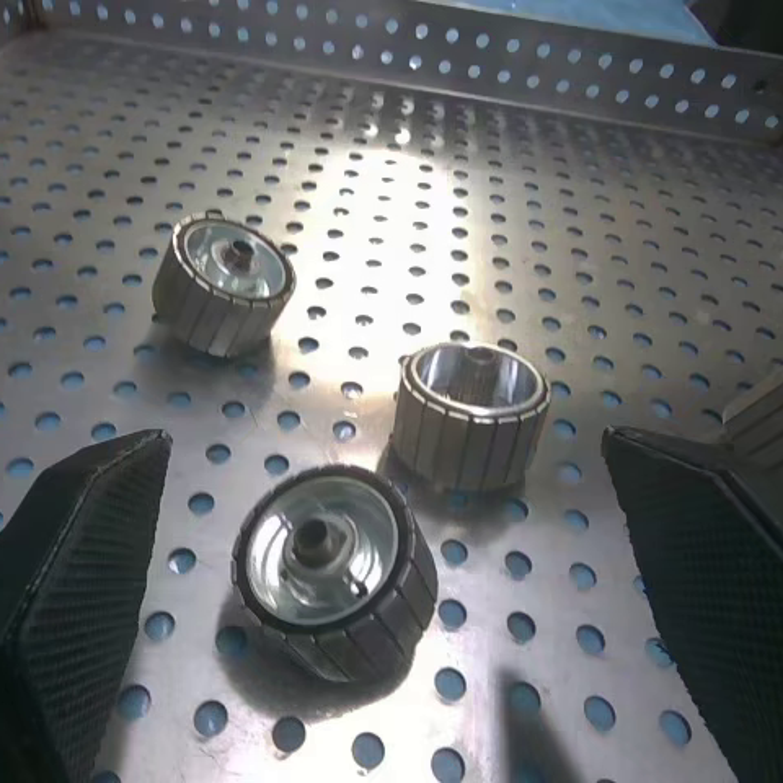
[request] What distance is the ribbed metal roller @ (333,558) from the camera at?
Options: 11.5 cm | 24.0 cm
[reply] 11.5 cm
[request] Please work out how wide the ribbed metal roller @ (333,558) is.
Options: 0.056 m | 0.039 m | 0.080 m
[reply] 0.039 m
